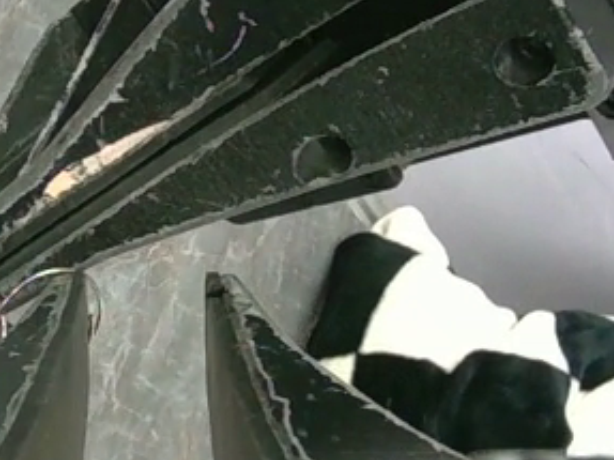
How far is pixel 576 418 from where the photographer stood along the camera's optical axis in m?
0.591

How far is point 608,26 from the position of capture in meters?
0.132

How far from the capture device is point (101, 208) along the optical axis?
143 mm

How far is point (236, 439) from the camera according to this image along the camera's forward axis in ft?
0.311

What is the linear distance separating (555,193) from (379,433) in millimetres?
713

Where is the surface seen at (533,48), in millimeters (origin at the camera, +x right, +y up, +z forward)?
(31, 25, 133)

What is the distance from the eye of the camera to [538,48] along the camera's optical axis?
133 mm

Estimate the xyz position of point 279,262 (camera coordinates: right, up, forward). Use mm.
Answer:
(-23, -23, 684)

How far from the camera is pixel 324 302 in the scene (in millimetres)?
696

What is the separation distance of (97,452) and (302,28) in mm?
462

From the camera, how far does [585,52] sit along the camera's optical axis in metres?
0.129

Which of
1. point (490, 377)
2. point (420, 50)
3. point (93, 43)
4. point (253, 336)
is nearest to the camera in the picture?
point (253, 336)

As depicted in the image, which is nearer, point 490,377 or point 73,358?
point 73,358

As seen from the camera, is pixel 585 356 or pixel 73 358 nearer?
pixel 73 358

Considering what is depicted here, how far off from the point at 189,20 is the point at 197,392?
49.9cm

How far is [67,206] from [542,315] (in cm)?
56.7

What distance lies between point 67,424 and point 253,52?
0.204 feet

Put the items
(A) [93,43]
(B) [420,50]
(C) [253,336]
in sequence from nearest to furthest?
(C) [253,336] → (B) [420,50] → (A) [93,43]

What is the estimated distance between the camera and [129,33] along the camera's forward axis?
167mm

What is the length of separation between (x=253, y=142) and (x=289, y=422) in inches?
2.52

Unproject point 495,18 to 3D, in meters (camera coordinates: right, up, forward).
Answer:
(0.025, 0.029, 0.129)

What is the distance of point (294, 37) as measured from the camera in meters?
0.137

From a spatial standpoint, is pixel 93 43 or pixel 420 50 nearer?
pixel 420 50
